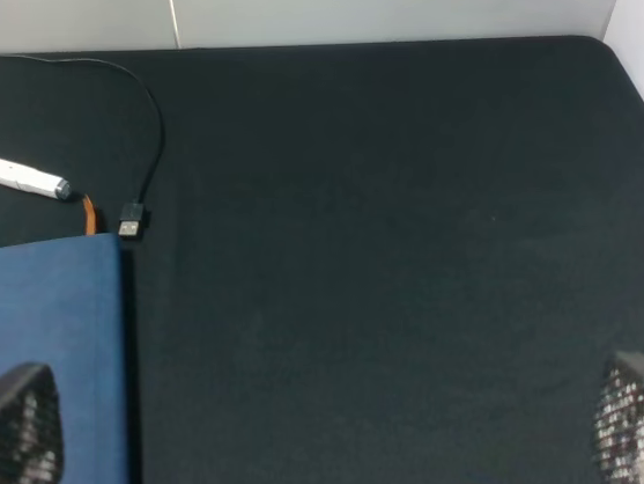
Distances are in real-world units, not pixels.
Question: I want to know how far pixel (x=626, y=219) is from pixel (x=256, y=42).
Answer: 348 mm

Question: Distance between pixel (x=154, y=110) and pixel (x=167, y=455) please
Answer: 296 mm

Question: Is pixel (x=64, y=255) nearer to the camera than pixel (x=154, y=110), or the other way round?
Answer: pixel (x=64, y=255)

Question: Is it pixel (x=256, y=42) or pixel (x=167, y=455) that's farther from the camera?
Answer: pixel (x=256, y=42)

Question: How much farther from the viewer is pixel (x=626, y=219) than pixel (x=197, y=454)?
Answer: 117 mm

